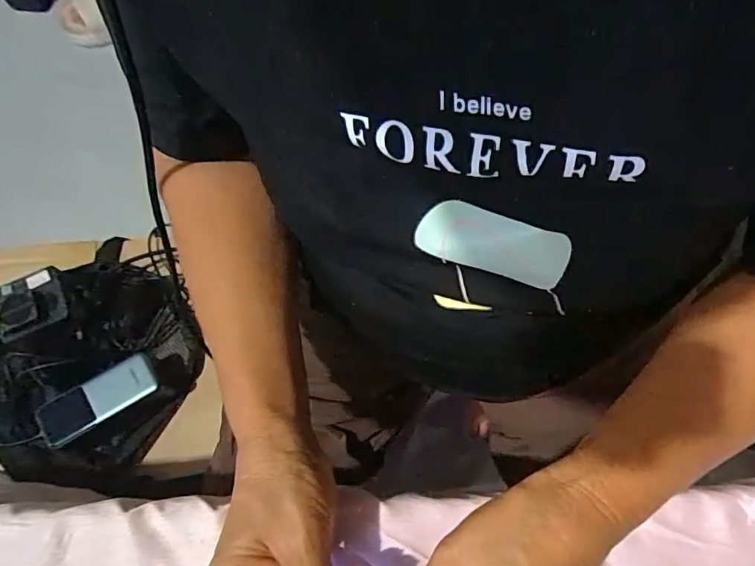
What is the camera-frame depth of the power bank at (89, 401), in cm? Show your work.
Edge pixels: (40, 432), (153, 368)
True size parallel to the image plane ≈ 14.7 cm
Size in pixels = √((153 − 40)² + (432 − 368)²) = 130 px
Focal length ≈ 480 px
Depth = focal length × true size / size in pixels = 480 × 14.7 / 130 = 54.3 cm
